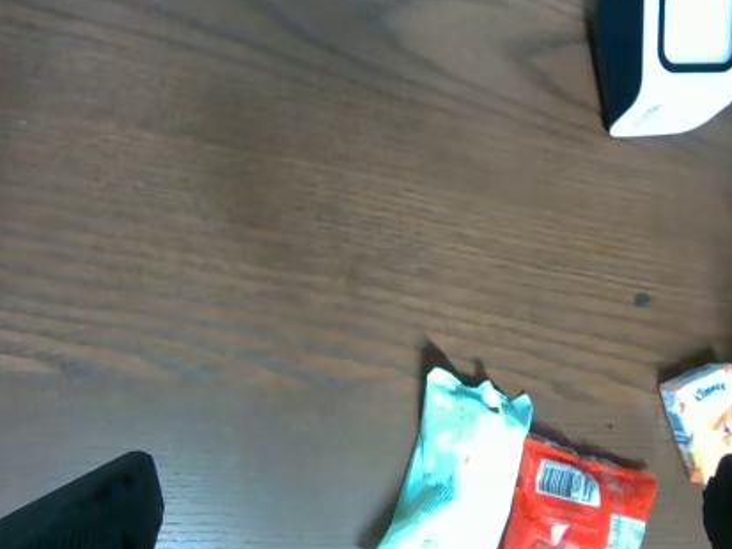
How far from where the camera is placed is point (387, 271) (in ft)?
1.230

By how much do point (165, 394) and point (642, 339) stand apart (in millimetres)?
326

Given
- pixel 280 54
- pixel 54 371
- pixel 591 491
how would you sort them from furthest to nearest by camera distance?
1. pixel 280 54
2. pixel 591 491
3. pixel 54 371

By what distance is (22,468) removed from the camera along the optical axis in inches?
12.56

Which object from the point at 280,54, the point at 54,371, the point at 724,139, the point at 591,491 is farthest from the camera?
the point at 724,139

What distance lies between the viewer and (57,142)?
0.345 meters

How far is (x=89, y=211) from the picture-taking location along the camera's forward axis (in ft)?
1.128

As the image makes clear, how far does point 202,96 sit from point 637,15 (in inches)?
11.26

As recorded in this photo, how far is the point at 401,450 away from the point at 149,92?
266mm

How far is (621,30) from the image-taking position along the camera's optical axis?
1.277 feet

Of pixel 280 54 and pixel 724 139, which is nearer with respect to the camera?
pixel 280 54

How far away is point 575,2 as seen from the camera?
436 millimetres

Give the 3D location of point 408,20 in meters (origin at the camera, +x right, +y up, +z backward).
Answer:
(0.031, 0.178, -0.403)

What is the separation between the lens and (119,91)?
0.356 meters

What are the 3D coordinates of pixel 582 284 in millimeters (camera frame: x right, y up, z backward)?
(157, -7, -403)

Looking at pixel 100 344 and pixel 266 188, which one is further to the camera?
pixel 266 188

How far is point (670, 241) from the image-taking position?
425 mm

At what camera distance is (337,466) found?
35.1 cm

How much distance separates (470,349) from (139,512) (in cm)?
30.4

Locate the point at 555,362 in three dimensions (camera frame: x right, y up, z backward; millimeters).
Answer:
(133, -61, -391)

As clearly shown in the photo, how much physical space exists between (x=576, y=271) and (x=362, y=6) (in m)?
0.239

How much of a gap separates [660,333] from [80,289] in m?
0.388
